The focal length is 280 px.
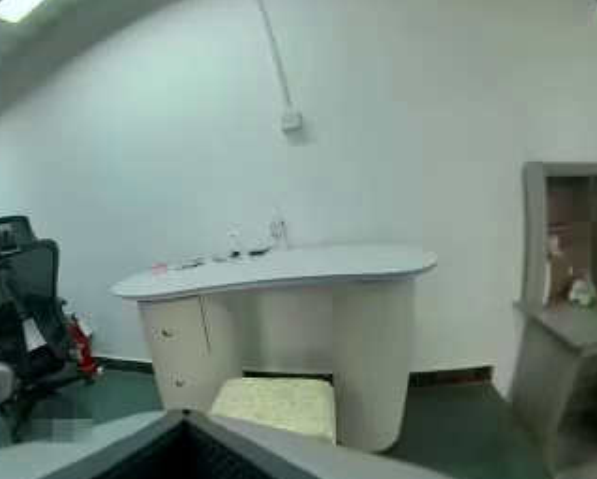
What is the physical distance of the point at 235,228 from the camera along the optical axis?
136.4cm

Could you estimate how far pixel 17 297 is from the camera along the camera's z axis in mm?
885

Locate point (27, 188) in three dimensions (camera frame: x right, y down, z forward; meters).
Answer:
(-1.906, -0.461, 1.438)

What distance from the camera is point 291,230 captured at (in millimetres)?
1349

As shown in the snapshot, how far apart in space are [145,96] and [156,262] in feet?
3.043

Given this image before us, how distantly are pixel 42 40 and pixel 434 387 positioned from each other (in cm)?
331.6

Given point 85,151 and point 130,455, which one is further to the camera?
point 85,151

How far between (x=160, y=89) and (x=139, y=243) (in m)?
0.861

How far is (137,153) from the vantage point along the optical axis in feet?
4.446

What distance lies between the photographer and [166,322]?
882 mm

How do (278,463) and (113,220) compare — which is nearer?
(278,463)

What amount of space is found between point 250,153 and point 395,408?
1.210m

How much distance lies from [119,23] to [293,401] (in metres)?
2.093

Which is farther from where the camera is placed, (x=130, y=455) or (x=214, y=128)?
(x=214, y=128)

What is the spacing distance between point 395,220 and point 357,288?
515 mm

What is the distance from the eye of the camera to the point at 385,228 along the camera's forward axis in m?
1.322

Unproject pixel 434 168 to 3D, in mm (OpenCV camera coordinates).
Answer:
(594, -306, 1280)

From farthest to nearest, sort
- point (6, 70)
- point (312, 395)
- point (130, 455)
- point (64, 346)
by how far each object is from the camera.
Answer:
point (6, 70), point (64, 346), point (312, 395), point (130, 455)

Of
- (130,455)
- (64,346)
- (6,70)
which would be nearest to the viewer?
(130,455)

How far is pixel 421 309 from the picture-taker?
1.355 meters

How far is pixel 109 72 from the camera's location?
4.312 ft

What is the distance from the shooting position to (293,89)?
4.207ft

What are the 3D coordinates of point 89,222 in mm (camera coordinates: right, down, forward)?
(-1256, -143, 1424)
